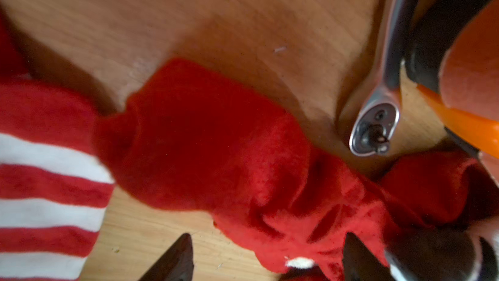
Which way and how far, horizontally and vertically, to line the fingers up with the metal ratchet near (377, 121)?
53 mm right / 46 mm up
Along the line the hand is pointing, how far ahead of the fingertips does the metal ratchet near (377, 121) lie?
26 mm
